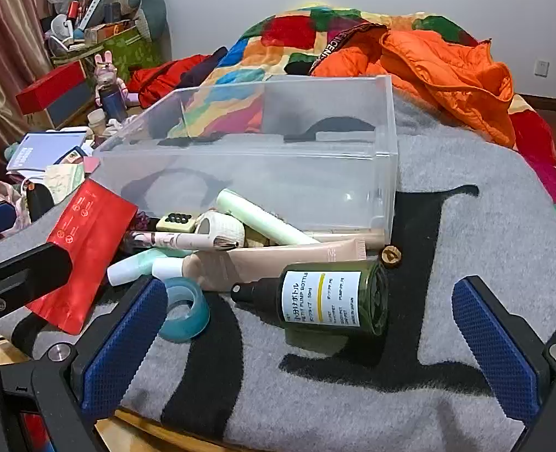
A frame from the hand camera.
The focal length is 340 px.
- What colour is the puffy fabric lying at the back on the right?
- Bright orange
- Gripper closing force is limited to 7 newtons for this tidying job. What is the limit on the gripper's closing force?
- 7 newtons
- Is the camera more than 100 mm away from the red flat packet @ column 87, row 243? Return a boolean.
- True
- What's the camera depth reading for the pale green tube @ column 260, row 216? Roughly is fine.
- 238 mm
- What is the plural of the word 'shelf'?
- Shelves
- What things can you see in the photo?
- There is a clear bin, a dark green bottle, a roll of tape, a red packet, several tubes and some bright fabrics.
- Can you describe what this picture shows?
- A gripper reaches toward a dark bottle and other small items lying beside a clear plastic bin on a grey and black blanket, with colourful fabric behind.
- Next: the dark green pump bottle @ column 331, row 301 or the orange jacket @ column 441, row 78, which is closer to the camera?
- The dark green pump bottle
